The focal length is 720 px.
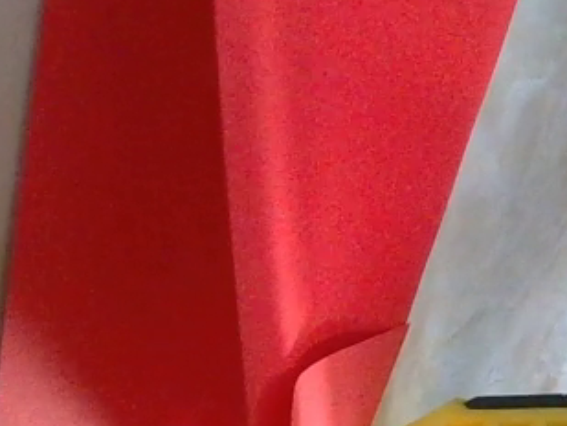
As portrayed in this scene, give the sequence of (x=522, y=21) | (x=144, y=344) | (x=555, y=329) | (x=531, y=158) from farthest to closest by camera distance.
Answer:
(x=555, y=329) → (x=531, y=158) → (x=522, y=21) → (x=144, y=344)

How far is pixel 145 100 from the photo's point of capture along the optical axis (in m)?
0.079

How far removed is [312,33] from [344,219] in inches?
1.32

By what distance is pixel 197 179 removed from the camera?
8.9 centimetres

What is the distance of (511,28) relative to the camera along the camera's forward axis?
152mm

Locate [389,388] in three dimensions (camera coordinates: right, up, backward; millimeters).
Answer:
(25, -41, -166)

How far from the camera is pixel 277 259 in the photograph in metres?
0.108

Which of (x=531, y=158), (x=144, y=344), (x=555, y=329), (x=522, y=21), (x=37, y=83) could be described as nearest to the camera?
(x=37, y=83)

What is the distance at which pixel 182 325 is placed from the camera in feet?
0.314

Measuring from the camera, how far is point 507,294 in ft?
0.699

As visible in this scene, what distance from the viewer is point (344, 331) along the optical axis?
13.2cm

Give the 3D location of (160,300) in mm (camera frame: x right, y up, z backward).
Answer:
(-16, -11, -91)

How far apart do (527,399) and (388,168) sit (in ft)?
0.275

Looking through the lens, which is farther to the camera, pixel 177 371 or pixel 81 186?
pixel 177 371

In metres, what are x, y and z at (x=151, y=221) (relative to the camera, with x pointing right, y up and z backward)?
(-0.016, -0.001, -0.086)

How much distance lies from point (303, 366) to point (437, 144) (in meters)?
0.050

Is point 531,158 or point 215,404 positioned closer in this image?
point 215,404

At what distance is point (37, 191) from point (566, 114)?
16.6 cm

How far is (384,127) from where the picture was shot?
12.1 centimetres

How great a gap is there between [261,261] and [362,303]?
0.037m

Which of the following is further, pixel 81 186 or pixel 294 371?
pixel 294 371

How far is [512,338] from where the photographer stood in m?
0.234

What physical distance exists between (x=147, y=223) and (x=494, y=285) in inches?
5.46
